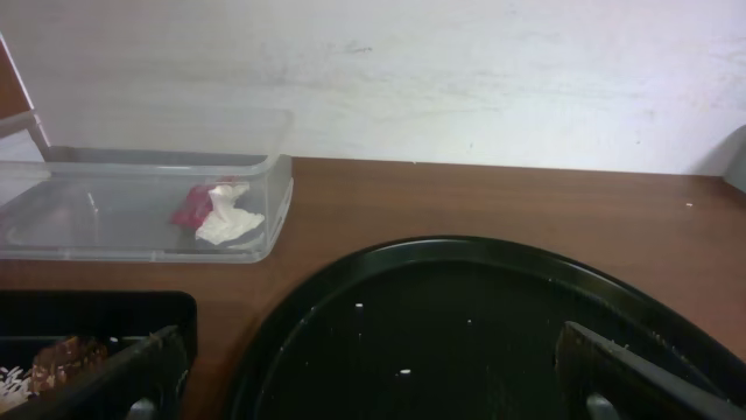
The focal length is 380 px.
Work out how far left or right the white tissue at x=229, y=221 is from the claw. Reply in plain English.
Roughly 14.7 cm to the left for the white tissue at x=229, y=221.
How far off is the shallow black tray at x=413, y=334 from the hand's fingertips? Reply in plain English.
About 22.6 cm.
would 50 cm of forward travel leave the gripper short of the white tissue at x=229, y=221
Yes or no?
No
